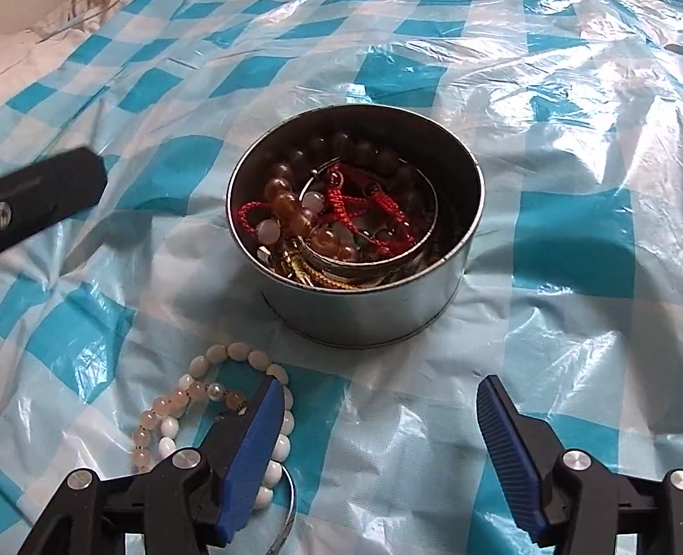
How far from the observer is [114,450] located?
0.433 feet

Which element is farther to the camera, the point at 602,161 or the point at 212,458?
the point at 602,161

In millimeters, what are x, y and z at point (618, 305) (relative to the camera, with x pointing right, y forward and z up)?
(113, 130, -11)

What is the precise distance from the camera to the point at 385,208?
0.16 metres

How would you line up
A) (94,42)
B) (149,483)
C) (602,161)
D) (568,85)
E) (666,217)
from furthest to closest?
(94,42) → (568,85) → (602,161) → (666,217) → (149,483)

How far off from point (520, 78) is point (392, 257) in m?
0.17

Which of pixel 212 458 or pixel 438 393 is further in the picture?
pixel 438 393

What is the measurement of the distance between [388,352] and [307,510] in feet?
0.23

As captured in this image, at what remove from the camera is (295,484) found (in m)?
0.12

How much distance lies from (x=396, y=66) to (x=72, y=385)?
26.7 centimetres

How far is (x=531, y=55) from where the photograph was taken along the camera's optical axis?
0.23 meters

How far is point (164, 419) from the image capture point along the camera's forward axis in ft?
0.46

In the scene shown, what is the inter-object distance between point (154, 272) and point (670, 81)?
1.143 ft

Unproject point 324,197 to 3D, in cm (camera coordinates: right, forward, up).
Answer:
(-0.7, 16.5, 3.5)

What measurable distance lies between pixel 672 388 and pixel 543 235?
0.09m

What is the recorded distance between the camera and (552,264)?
14.9 centimetres

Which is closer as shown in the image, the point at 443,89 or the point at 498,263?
the point at 498,263

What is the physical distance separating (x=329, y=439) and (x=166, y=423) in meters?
0.07

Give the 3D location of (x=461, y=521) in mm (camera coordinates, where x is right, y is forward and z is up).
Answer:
(37, 104, -80)

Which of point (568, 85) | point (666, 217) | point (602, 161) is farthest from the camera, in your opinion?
point (568, 85)

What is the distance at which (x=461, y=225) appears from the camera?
0.492 ft

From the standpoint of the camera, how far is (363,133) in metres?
0.17

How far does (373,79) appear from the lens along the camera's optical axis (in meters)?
0.23
